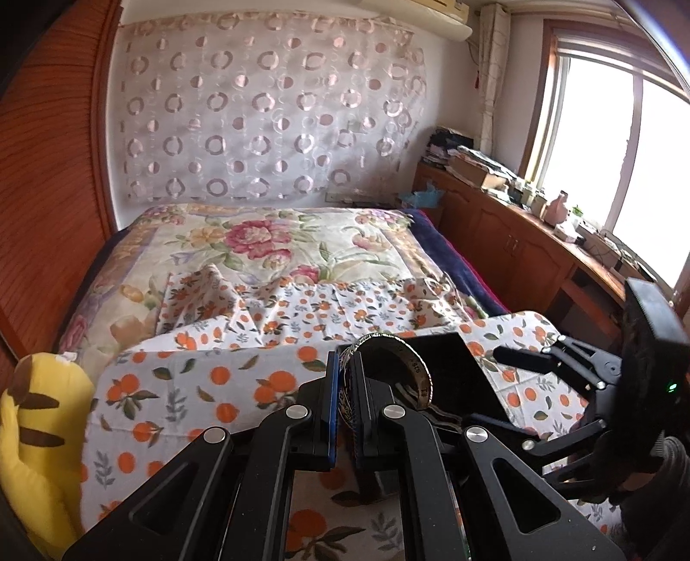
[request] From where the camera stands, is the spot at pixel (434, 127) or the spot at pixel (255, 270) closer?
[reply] the spot at pixel (255, 270)
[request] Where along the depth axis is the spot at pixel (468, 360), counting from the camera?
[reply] ~22.9 centimeters
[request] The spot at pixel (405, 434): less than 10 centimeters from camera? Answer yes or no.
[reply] yes
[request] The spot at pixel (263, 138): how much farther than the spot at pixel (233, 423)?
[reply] ~136.9 centimeters
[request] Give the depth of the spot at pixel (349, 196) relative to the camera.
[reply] ~202.9 centimeters
